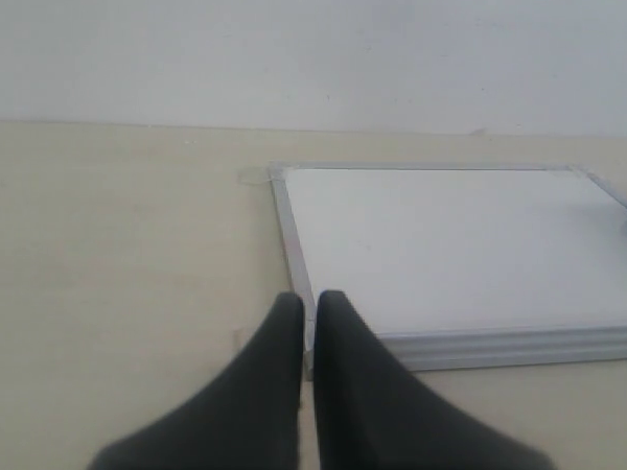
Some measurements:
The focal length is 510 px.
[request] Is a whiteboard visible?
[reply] Yes
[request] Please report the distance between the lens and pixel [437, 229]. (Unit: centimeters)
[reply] 48.5
